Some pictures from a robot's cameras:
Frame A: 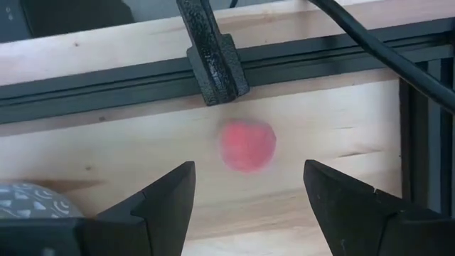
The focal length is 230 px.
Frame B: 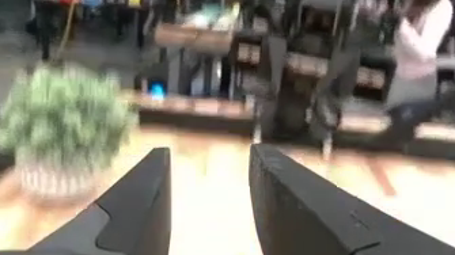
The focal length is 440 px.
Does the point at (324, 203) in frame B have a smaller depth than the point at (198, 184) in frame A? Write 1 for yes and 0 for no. 1
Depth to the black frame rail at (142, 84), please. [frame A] 4.8 inches
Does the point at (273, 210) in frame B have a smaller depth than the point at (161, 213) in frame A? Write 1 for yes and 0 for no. 0
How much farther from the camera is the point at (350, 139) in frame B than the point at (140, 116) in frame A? 23.1 inches
